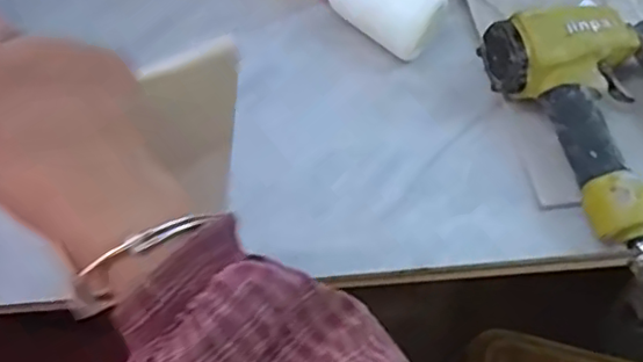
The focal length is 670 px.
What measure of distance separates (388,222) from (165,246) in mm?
319

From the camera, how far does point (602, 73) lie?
0.572 metres

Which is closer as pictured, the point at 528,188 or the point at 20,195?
the point at 20,195

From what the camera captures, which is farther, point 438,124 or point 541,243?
point 438,124

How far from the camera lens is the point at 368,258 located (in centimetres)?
53.1

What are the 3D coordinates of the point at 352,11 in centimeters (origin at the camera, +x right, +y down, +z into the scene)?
(2.7, -15.3, 61.0)

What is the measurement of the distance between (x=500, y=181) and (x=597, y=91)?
10.5 cm

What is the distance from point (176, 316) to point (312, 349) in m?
0.052

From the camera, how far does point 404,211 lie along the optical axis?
552mm

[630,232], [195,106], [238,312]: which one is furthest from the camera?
[630,232]

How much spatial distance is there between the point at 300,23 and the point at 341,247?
0.758 ft

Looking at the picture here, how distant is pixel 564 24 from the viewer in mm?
562

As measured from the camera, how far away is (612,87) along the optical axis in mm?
577

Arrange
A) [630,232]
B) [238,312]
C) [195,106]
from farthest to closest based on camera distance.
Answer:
[630,232]
[195,106]
[238,312]

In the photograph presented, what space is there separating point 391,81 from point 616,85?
181 mm

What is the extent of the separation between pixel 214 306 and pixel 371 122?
37.8cm

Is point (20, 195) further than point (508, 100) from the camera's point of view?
No

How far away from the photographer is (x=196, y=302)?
0.789ft

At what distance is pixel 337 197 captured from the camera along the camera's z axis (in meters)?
0.555

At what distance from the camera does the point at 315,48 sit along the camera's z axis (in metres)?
0.629

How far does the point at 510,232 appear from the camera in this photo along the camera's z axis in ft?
1.788

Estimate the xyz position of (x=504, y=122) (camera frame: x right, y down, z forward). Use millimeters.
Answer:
(155, -51, 599)

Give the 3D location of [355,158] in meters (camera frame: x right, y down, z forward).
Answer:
(0.028, -0.019, 0.573)
